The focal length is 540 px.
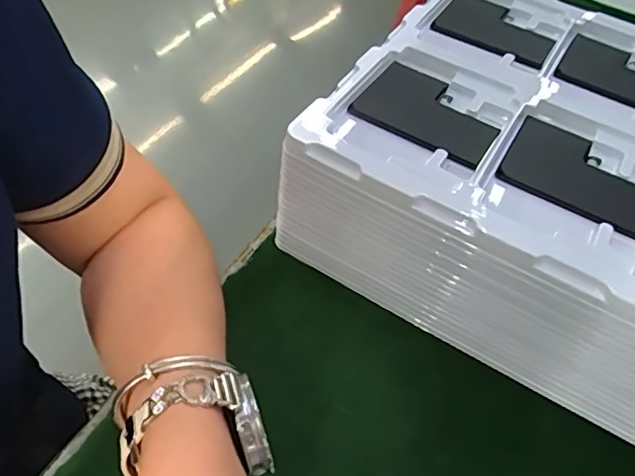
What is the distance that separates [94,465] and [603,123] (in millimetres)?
373

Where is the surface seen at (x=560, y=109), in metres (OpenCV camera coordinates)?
(0.162, -0.085, 0.357)

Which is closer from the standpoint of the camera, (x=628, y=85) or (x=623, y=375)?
(x=623, y=375)

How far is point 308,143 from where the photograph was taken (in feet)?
1.015

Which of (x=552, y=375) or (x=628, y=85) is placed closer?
(x=552, y=375)

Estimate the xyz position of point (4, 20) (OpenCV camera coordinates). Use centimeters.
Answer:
(-12.3, -8.5, 21.1)

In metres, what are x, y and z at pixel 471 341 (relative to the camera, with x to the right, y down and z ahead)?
(0.098, 0.066, 0.343)

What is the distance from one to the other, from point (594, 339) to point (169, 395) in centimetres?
21.9

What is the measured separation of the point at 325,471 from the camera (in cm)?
29.8

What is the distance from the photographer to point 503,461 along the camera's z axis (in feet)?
1.010

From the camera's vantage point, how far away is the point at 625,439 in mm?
324

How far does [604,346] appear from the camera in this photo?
0.285m

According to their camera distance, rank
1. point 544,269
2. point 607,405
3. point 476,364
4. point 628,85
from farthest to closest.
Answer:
point 628,85 > point 476,364 > point 607,405 > point 544,269

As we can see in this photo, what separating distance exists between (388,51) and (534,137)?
0.115 m

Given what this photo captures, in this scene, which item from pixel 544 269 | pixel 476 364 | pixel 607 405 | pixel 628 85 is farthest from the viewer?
pixel 628 85

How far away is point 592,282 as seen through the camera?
0.265 meters

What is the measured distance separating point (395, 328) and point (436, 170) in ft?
0.371

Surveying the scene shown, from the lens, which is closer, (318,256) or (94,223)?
(94,223)

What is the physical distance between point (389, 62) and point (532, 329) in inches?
7.97

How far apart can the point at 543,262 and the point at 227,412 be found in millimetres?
171

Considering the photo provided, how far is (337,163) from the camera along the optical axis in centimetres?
30.7

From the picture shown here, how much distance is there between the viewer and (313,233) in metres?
0.358

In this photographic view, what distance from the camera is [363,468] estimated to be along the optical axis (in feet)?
0.986
